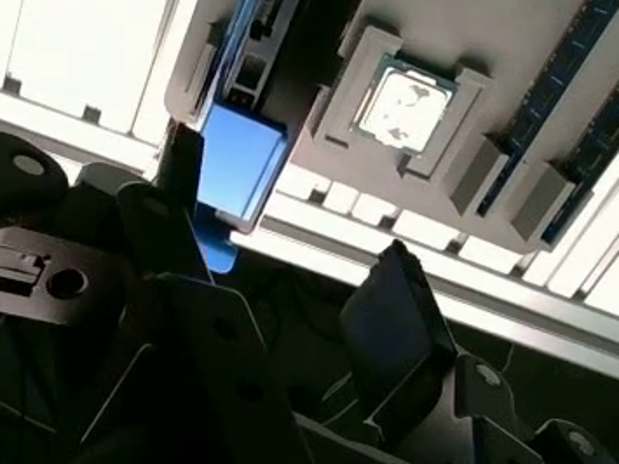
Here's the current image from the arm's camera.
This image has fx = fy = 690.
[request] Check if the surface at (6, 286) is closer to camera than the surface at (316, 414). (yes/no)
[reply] Yes
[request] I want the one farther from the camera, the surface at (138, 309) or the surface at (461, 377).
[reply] The surface at (461, 377)
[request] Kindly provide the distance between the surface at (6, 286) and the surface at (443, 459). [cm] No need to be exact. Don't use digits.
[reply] Seven centimetres
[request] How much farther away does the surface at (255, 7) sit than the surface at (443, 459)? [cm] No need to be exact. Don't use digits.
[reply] Seven centimetres
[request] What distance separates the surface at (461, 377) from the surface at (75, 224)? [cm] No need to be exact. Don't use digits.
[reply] Seven centimetres
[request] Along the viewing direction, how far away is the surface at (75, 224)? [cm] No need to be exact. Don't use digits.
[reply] Ten centimetres
